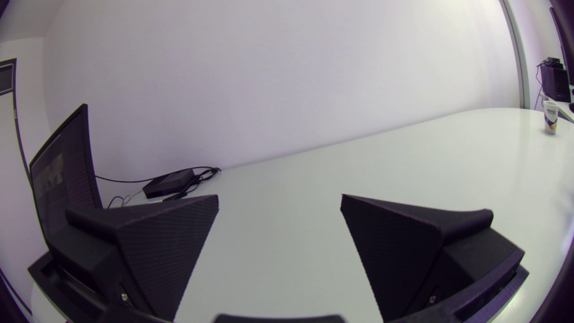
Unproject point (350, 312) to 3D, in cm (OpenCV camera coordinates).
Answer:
(8.6, 19.8, 17.2)

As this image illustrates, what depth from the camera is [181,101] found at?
2.661ft

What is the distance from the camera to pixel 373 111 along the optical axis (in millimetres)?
734

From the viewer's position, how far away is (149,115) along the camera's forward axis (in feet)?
2.790

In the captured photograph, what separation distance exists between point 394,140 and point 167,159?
0.994 metres

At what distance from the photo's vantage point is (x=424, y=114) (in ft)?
2.308

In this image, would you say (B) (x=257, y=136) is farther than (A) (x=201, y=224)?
Yes

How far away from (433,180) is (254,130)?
0.654 metres

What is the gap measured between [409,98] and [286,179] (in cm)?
60.0

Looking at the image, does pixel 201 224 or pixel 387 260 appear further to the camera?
pixel 201 224

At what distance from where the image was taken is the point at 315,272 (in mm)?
254

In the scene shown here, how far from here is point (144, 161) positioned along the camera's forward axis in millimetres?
931

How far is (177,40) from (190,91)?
25.3 cm

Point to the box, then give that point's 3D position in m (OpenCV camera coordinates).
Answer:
[170,183], at (-0.440, 0.149, 0.738)

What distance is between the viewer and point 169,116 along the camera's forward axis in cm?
83.9

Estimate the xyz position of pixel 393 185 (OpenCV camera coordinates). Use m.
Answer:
(0.253, 0.085, 0.391)

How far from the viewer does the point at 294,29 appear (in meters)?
0.677

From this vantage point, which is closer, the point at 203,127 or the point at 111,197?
the point at 203,127
